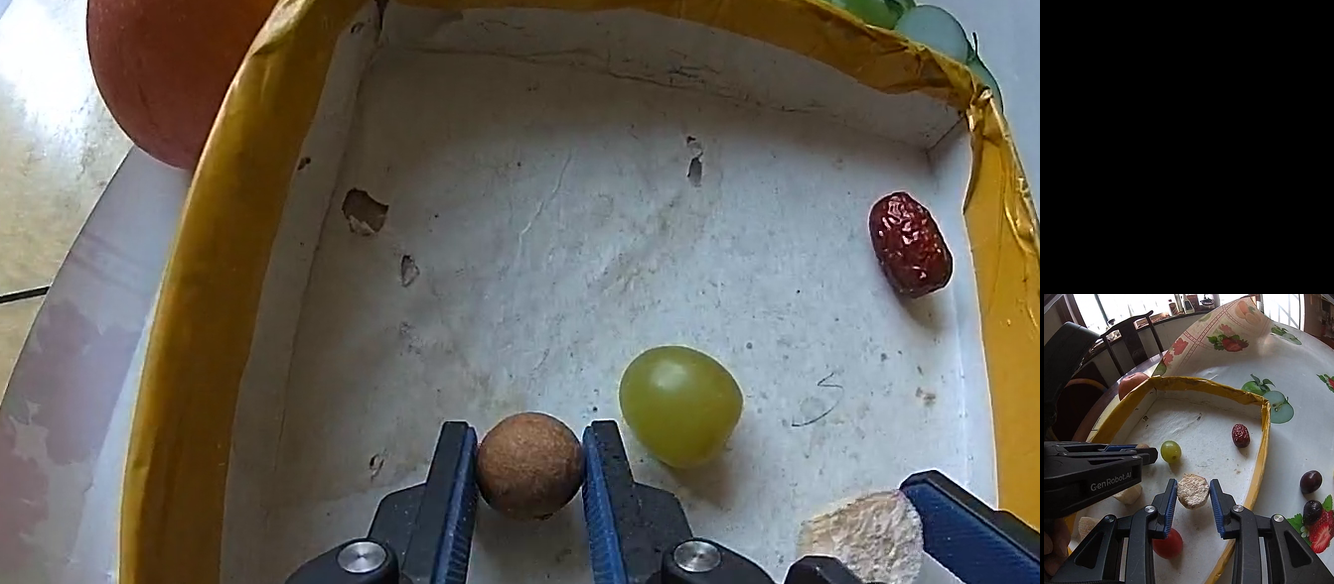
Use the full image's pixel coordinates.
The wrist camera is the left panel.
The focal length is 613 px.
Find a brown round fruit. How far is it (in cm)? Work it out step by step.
Pixel: (530, 463)
Opposite edges: (530, 411), (530, 520)
Span in pixels = 520 - 411 = 109 px
Actual span ≈ 2.1 cm
Distance from the camera = focal length * actual span / span in pixels = 613 * 2.1 / 109 = 11.8 cm
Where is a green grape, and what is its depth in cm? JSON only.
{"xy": [677, 403], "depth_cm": 11.7}
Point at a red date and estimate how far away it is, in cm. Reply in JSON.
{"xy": [908, 244], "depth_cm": 13.9}
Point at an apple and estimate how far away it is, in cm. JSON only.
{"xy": [191, 19], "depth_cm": 10.6}
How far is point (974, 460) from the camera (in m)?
0.13
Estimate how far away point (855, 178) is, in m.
0.16
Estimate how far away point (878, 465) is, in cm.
13.5
